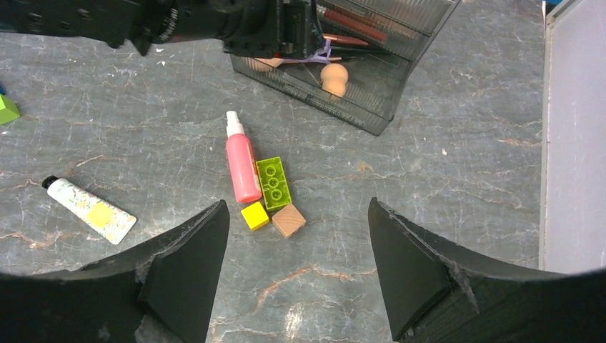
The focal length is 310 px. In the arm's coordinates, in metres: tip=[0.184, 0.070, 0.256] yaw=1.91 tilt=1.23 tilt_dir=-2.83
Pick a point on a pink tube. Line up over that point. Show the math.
Pink tube: pixel (239, 146)
Spot straight below the gripper: (284, 252)
Gap right in the image ≈ -0.061 m
Gap up in the image ≈ 0.127 m
Image right, in the arm's axes = (cos(yaw), sin(yaw)) = (cos(1.91), sin(1.91)) = (-0.333, 0.943)
Image up, in the arm's axes = (-sin(yaw), cos(yaw)) = (-0.943, -0.333)
Move = gap right × image right + gap up × image up = -0.061 × (-0.333, 0.943) + 0.127 × (-0.943, -0.333) = (-0.099, -0.100) m
Goal = tip + move = (0.184, 0.070) + (-0.099, -0.100) = (0.085, -0.030) m
Distance to move = √((-0.099)² + (-0.100)²) = 0.141 m
Lined up already (within 0.02 m)? 0.141 ≥ 0.02, so no
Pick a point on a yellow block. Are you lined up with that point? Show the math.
Yellow block: pixel (253, 214)
Spot straight below the gripper: (284, 252)
Gap right in the image ≈ -0.039 m
Gap up in the image ≈ 0.042 m
Image right, in the arm's axes = (cos(yaw), sin(yaw)) = (cos(1.91), sin(1.91)) = (-0.333, 0.943)
Image up, in the arm's axes = (-sin(yaw), cos(yaw)) = (-0.943, -0.333)
Move = gap right × image right + gap up × image up = -0.039 × (-0.333, 0.943) + 0.042 × (-0.943, -0.333) = (-0.027, -0.051) m
Goal = tip + move = (0.184, 0.070) + (-0.027, -0.051) = (0.157, 0.019) m
Distance to move = √((-0.027)² + (-0.051)²) = 0.058 m
Lined up (within 0.02 m)? 0.058 ≥ 0.02, so no
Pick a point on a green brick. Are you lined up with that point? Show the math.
Green brick: pixel (272, 176)
Spot straight below the gripper: (284, 252)
Gap right in the image ≈ -0.017 m
Gap up in the image ≈ 0.092 m
Image right, in the arm's axes = (cos(yaw), sin(yaw)) = (cos(1.91), sin(1.91)) = (-0.333, 0.943)
Image up, in the arm's axes = (-sin(yaw), cos(yaw)) = (-0.943, -0.333)
Move = gap right × image right + gap up × image up = -0.017 × (-0.333, 0.943) + 0.092 × (-0.943, -0.333) = (-0.081, -0.047) m
Goal = tip + move = (0.184, 0.070) + (-0.081, -0.047) = (0.103, 0.023) m
Distance to move = √((-0.081)² + (-0.047)²) = 0.094 m
Lined up (within 0.02 m)? 0.094 ≥ 0.02, so no
